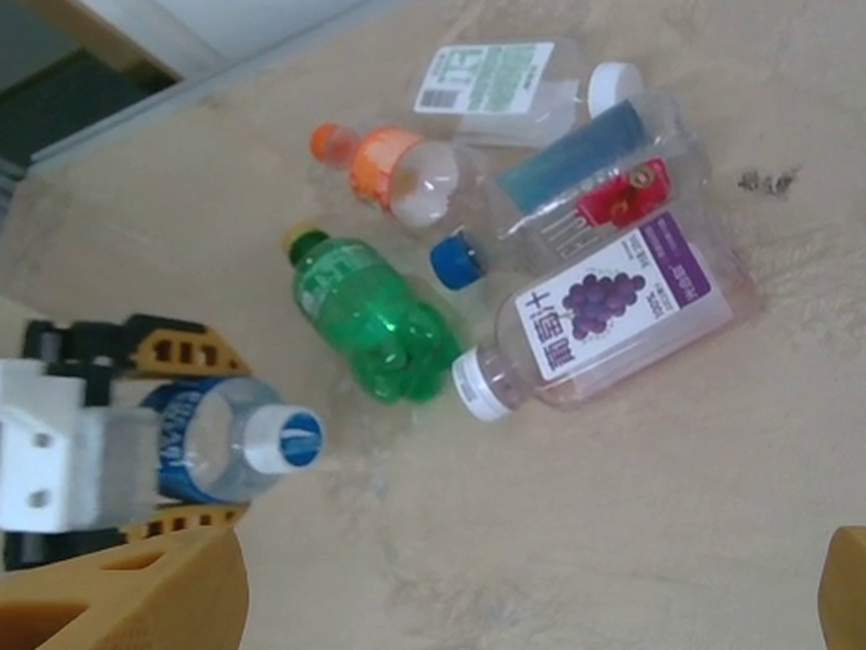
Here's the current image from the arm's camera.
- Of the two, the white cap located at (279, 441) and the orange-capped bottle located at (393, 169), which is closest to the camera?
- The white cap.
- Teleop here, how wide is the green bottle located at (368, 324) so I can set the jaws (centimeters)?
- 6 centimeters.
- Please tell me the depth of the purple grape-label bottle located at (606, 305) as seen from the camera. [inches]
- 14 inches.
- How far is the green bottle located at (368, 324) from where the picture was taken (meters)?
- 0.41 meters.
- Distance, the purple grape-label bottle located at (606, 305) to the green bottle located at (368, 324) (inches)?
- 5 inches.
